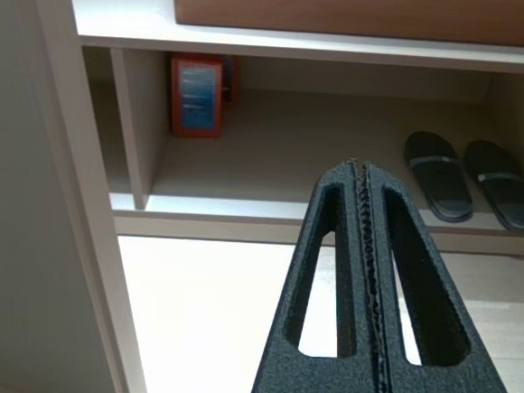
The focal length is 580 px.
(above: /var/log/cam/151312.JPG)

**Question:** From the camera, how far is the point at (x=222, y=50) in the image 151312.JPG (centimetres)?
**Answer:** 91.8 cm from the camera.

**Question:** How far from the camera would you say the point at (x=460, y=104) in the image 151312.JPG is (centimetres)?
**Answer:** The camera is 142.6 cm from the point at (x=460, y=104) in the image 151312.JPG.

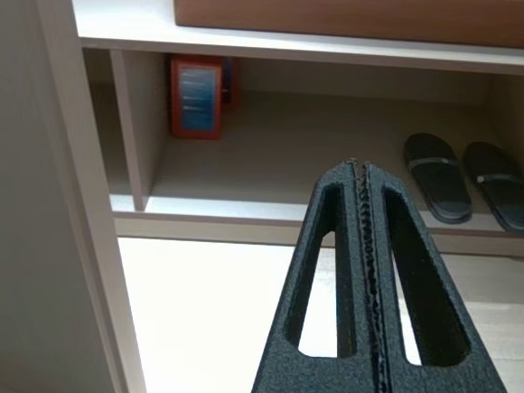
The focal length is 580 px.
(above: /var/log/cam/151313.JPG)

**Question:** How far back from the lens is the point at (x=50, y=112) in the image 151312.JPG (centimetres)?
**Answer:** Somewhere near 52.5 cm.

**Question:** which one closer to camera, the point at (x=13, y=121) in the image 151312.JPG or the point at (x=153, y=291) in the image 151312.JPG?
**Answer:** That's the point at (x=13, y=121) in the image 151312.JPG.

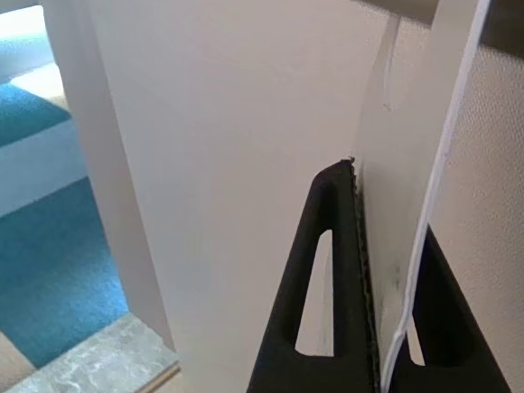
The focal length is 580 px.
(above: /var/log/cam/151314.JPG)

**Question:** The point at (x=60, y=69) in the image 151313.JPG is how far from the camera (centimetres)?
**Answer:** Close to 51.4 cm.

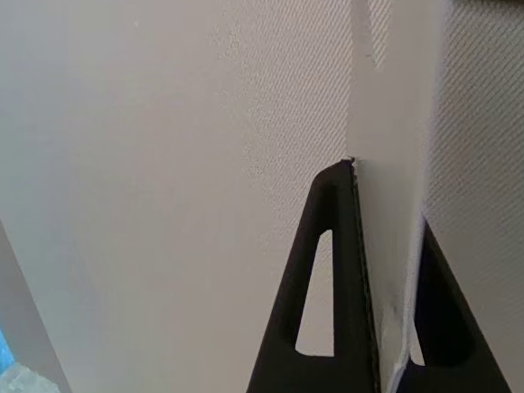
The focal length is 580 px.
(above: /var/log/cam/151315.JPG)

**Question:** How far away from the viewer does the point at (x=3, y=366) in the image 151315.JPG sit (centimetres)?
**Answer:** 130.7 cm from the camera.

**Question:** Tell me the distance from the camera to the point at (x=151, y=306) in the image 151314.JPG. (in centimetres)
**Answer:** 126.2 cm, roughly.

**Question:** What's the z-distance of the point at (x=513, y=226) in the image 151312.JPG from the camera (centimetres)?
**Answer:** Looks like 109.4 cm.

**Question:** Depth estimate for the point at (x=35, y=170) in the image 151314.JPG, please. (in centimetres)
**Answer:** Somewhere near 205.5 cm.

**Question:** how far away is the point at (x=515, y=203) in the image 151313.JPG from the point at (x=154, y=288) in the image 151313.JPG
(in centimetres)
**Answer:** roughly 71.3 cm

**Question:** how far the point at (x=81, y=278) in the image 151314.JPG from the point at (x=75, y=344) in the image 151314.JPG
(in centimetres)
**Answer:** It's about 23.2 cm.

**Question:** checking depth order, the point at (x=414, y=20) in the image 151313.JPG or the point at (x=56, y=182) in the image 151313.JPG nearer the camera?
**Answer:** The point at (x=56, y=182) in the image 151313.JPG is the nearer one.

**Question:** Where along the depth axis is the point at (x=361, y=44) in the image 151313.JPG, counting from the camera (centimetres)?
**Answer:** Approximately 92.0 cm.

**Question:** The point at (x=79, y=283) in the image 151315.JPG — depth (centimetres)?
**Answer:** The camera is 63.9 cm from the point at (x=79, y=283) in the image 151315.JPG.

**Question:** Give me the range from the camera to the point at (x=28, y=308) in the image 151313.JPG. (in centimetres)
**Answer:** 73.3 cm.

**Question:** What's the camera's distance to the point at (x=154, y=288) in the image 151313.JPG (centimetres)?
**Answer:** It's roughly 106.6 cm from the lens.

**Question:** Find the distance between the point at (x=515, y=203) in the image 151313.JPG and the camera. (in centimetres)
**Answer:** Looks like 112.8 cm.

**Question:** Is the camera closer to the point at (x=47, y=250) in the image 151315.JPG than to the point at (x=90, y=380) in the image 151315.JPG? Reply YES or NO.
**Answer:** YES

